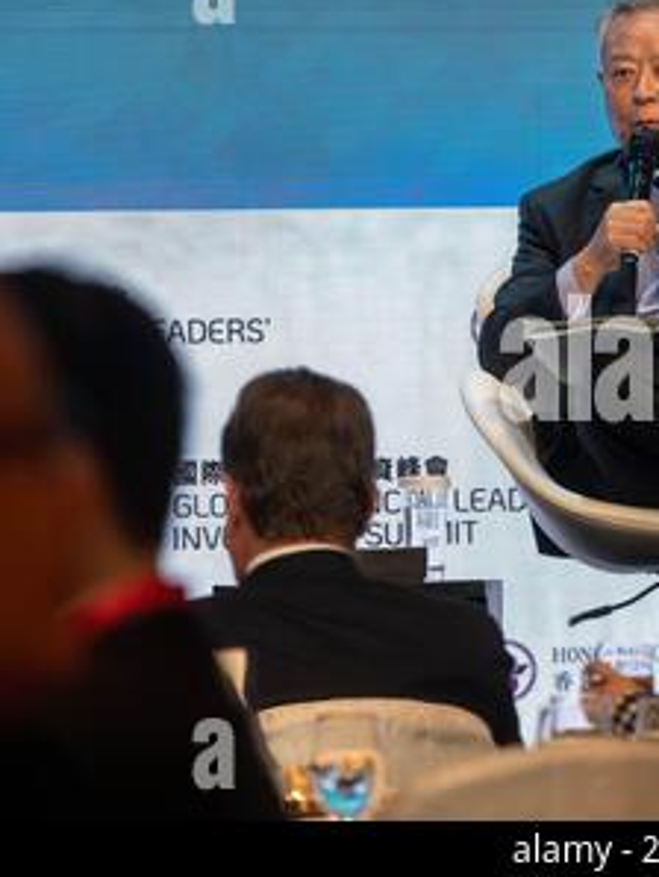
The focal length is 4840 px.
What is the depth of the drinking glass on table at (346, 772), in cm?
503.9
